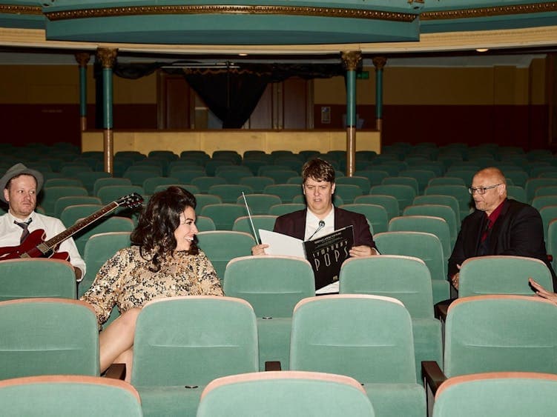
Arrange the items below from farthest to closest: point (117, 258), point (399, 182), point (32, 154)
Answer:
point (32, 154), point (399, 182), point (117, 258)

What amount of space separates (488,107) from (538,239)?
19309mm

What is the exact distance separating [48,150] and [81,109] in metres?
1.63

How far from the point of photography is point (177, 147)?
58.8ft

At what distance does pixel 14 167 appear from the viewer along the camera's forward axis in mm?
5119

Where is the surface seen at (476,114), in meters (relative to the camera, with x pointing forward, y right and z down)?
(23.65, 6.11, -2.91)

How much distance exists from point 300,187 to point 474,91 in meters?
15.7

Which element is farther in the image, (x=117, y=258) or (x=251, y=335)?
(x=117, y=258)

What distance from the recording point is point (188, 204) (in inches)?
159

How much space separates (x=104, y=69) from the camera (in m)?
13.5

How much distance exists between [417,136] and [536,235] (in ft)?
62.0

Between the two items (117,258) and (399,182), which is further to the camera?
(399,182)

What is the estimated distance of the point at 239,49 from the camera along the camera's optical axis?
14651 mm

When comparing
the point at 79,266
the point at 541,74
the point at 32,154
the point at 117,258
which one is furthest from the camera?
the point at 541,74

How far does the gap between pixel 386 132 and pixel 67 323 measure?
21054 millimetres

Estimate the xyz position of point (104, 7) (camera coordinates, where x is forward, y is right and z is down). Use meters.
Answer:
(10.96, -2.47, -2.87)

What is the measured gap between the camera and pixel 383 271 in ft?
14.6

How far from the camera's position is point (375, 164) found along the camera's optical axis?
44.5ft

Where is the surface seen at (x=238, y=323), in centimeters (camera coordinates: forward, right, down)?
(333, -17, 50)

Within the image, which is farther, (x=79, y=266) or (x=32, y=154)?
(x=32, y=154)

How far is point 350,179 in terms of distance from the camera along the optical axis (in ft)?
32.9

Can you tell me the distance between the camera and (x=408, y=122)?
2363 centimetres

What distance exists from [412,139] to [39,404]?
22161mm
